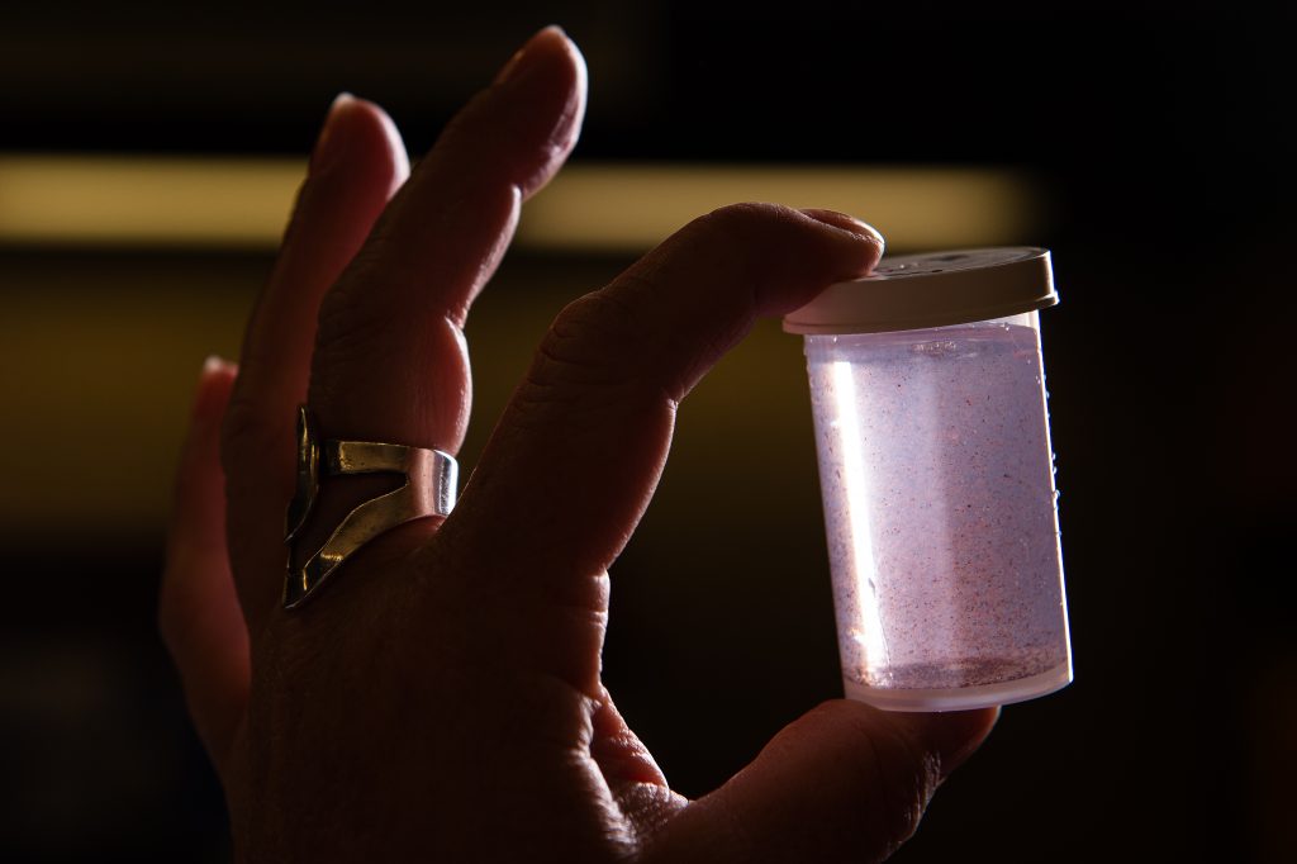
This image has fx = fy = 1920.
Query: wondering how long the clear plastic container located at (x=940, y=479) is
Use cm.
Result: 6.0 cm.
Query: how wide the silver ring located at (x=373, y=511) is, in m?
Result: 0.021 m.
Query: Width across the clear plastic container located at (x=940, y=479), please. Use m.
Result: 0.030 m.
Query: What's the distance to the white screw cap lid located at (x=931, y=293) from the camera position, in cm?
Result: 24.7 cm.
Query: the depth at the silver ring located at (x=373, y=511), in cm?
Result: 26.7 cm.
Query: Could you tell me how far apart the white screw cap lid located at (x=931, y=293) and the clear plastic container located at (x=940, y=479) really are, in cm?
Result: 2.4 cm.
